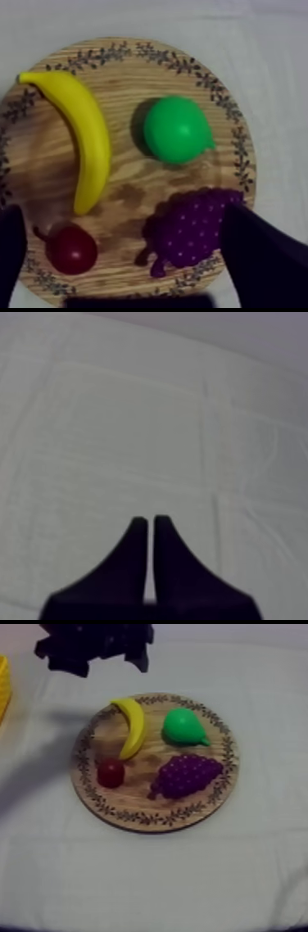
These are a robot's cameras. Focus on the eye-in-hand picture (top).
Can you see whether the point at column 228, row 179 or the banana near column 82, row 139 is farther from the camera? The point at column 228, row 179.
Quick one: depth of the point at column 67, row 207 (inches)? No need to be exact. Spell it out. Thirteen inches.
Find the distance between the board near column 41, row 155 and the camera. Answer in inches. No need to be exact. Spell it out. Thirteen inches.
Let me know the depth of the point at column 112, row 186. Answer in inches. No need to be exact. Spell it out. Fourteen inches.
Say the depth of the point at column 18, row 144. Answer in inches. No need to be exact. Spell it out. Twelve inches.
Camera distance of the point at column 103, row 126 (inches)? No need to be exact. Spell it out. Twelve inches.
